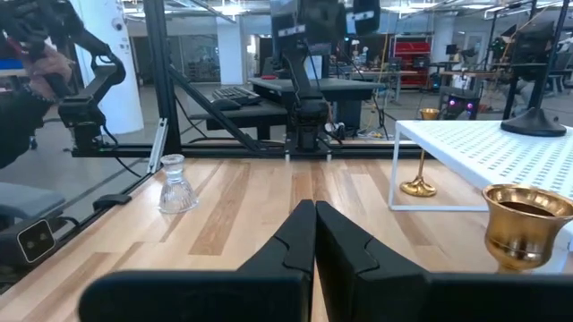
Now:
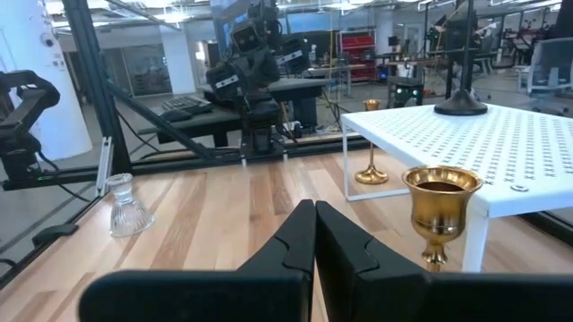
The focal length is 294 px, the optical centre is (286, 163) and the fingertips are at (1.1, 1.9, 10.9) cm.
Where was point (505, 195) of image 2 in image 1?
out of view
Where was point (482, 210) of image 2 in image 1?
[561, 241]
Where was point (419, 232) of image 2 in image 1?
[492, 252]
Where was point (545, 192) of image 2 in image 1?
out of view
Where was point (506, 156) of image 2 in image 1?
out of view
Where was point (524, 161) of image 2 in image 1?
out of view
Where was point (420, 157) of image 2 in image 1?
[486, 175]
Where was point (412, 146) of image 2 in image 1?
[476, 162]
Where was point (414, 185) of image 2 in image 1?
[496, 202]
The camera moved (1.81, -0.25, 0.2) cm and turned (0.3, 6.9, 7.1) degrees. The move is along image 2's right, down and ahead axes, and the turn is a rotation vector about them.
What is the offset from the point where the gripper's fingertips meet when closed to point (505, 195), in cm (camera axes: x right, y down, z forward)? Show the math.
Match in image 1: out of view, so can't triangulate
Depth by eye ≈ 18.8 cm
Right of the camera = (x − centre x) × depth ÷ focal length = (505 − 286) × 18.8 ÷ 294 = 14.0 cm
Down from the camera = (y − centre y) × depth ÷ focal length = (195 − 163) × 18.8 ÷ 294 = 2.0 cm
From the fingertips = (right, down, depth) − fingertips = (14.0, 2.0, 18.8) − (1.1, 1.9, 10.9) = (12.9, 0.1, 7.9) cm
If I closed now, would that point be between the fingertips? no
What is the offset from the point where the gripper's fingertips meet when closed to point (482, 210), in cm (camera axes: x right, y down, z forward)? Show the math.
Match in image 1: (561, 241)
Lens distortion: small
With the camera's turn undone = (561, 241) rotated by (-0.3, -6.9, -7.1) degrees = (508, 206)
Shift in x = 508 − 482 = 26 px
Pixels from centre = 508 − 286 = 222 px
Depth = (focal length × move right − pixels from centre × move ahead) ÷ shift = (294 × 1.81 − 222 × 0.2) ÷ 26 = (532.14 − 44.4) ÷ 26 = 487.74 ÷ 26 = 18.8 cm
Right of the camera = (x − centre x) × depth ÷ focal length = (482 − 286) × 18.8 ÷ 294 = 12.5 cm
Down from the camera = (y − centre y) × depth ÷ focal length = (210 − 163) × 18.8 ÷ 294 = 3.0 cm
From the fingertips = (right, down, depth) − fingertips = (12.5, 3.0, 18.8) − (1.1, 1.9, 10.9) = (11.4, 1.1, 7.9) cm
If I closed now, would that point be between the fingertips? no
